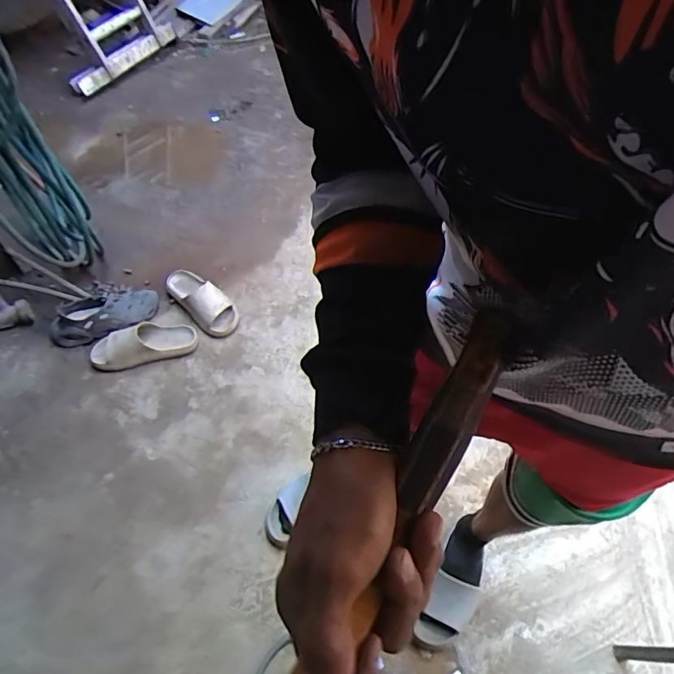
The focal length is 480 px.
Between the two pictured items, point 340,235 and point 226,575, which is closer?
point 340,235

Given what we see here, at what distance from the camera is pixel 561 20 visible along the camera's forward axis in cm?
15.7

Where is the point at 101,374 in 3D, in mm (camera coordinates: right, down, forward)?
(-635, 102, 1279)

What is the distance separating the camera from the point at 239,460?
119.7 cm

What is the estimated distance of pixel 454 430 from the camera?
0.883 feet

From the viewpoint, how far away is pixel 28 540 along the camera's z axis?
1.052 m

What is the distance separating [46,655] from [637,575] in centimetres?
126.0

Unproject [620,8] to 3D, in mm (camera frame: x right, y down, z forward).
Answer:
(89, -103, 149)

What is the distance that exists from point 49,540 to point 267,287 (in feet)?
2.967

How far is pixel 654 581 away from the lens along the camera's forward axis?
3.474 feet

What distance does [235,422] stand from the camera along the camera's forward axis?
4.141ft

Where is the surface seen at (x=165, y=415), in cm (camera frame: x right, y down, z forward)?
(-46.0, 21.0, 127.4)

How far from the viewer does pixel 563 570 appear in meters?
1.073

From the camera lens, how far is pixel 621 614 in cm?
102.3

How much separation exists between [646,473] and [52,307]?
1.528 meters

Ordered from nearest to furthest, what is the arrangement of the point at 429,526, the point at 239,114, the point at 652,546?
the point at 429,526 < the point at 652,546 < the point at 239,114

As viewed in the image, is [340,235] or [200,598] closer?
[340,235]

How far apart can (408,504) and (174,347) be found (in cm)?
125.3

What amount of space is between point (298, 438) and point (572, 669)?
29.33 inches

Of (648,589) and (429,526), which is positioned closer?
(429,526)

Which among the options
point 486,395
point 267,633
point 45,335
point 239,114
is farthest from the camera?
point 239,114

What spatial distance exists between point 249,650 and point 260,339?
0.783 metres

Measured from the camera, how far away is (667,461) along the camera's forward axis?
0.417m
